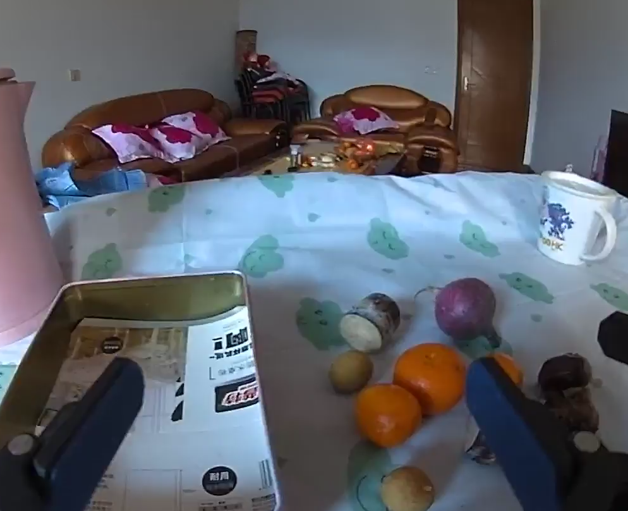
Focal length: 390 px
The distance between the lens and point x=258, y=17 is 4.0 m.
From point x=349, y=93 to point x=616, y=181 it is 2.9 m.
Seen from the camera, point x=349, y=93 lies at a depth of 3.8 m.
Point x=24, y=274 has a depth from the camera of 0.3 m.
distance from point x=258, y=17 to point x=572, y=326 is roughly 4.8 m
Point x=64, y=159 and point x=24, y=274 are 2.3 m apart.
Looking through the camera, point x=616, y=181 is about 1.5 m away.
